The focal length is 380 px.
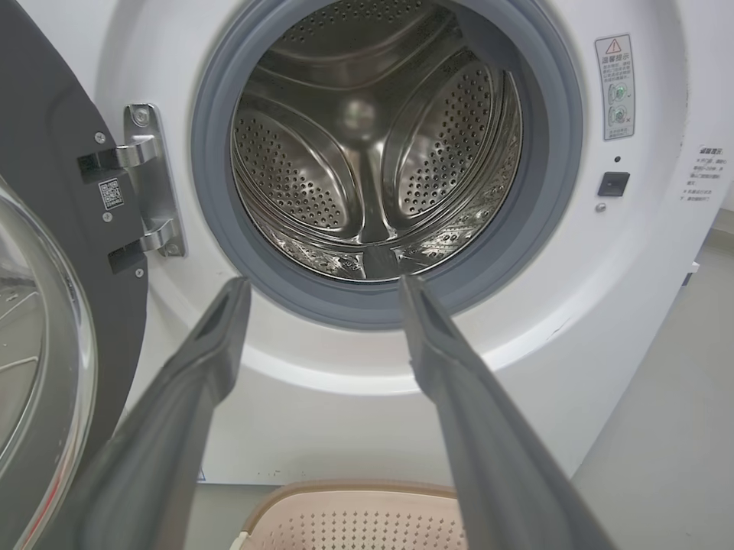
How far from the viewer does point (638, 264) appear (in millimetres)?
379

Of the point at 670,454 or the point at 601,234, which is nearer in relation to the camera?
the point at 601,234

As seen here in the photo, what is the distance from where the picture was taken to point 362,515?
1.522ft

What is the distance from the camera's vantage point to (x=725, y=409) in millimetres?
746

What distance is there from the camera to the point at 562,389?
1.536 feet

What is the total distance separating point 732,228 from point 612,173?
4.804 feet

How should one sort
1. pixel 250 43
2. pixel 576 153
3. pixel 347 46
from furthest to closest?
pixel 347 46 > pixel 576 153 > pixel 250 43

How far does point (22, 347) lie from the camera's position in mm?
223

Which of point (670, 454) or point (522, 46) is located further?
point (670, 454)

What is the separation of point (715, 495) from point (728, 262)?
95.7 cm

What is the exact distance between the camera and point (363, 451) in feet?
1.693

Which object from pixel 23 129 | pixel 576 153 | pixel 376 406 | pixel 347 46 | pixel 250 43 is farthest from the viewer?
pixel 347 46

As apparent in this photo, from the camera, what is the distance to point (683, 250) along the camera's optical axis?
0.375 m

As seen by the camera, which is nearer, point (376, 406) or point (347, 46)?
point (376, 406)

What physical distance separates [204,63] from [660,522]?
0.816 metres

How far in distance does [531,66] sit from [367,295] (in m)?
0.274

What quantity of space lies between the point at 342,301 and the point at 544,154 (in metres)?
0.244

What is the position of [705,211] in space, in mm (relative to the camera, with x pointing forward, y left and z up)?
(355, -305, 57)

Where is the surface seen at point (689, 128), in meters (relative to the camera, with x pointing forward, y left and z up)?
(0.314, -0.260, 0.118)

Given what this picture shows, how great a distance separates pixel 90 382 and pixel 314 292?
0.244 meters

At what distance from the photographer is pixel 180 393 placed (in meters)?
0.071

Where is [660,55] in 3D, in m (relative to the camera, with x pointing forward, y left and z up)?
(0.295, -0.227, 0.170)

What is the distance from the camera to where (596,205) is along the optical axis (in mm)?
367
